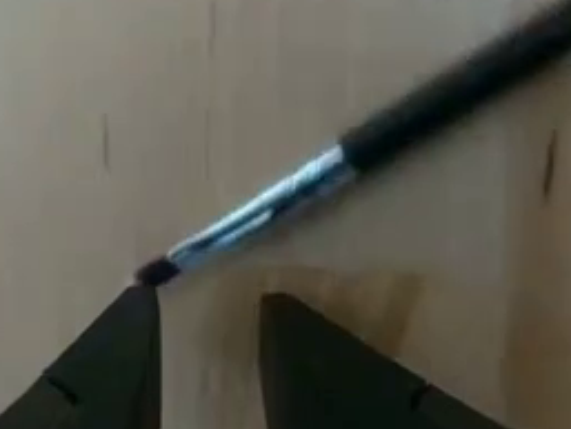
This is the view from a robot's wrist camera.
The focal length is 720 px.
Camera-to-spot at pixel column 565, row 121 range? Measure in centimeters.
approximately 10.3 centimeters
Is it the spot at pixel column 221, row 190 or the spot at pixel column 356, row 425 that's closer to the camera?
the spot at pixel column 356, row 425
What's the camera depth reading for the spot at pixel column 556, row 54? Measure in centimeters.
approximately 10.1 centimeters
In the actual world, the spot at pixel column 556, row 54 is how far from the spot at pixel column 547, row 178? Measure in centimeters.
approximately 1.6 centimeters
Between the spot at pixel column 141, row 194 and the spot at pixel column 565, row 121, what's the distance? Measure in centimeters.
approximately 6.2 centimeters
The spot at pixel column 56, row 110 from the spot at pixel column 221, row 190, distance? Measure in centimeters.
approximately 3.2 centimeters
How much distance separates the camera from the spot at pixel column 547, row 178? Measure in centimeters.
approximately 10.4 centimeters
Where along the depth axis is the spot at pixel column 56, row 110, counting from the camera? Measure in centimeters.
approximately 11.6 centimeters
